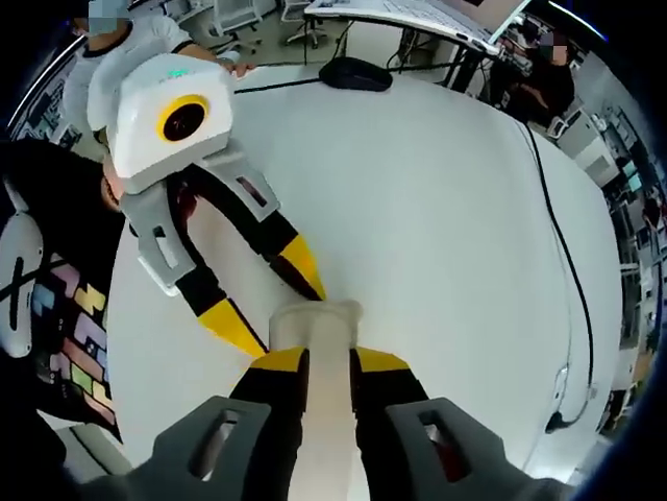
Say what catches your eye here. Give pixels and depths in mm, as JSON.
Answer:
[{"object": "white cutlery case", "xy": [316, 360], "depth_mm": 135}, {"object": "white table", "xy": [438, 209], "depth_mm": 185}]

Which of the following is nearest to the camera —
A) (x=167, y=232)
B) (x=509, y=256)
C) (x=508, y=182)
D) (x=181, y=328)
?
(x=167, y=232)

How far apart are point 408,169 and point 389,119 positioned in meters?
0.076

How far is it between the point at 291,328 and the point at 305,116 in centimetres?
21.6

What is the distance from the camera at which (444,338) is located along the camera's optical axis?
15.3cm

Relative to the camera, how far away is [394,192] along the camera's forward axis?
0.188 meters

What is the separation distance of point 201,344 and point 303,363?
112mm

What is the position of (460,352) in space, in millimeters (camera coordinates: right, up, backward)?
(110, -86, -149)

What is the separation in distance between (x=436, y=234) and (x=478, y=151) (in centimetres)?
15.1

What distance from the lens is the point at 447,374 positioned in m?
0.144

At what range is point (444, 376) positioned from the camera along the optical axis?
14.3 centimetres

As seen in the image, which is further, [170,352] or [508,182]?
[508,182]

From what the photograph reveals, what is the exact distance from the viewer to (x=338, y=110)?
21.8cm

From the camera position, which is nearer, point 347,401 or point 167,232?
point 167,232

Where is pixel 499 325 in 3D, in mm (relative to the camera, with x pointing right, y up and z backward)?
(161, -71, -155)

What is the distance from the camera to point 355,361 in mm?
91

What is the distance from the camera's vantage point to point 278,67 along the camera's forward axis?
252mm

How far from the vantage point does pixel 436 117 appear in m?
0.226
